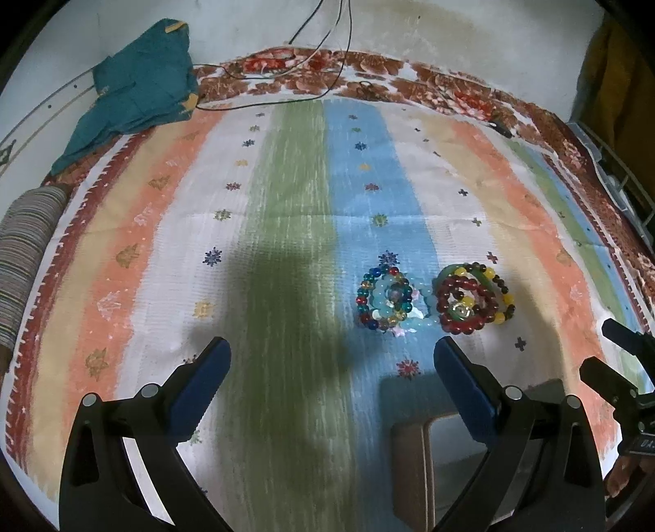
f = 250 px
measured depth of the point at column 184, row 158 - 337 millimetres.
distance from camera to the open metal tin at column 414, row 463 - 119 millimetres.
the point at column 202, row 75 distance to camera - 532 millimetres.
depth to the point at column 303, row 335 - 207 millimetres.
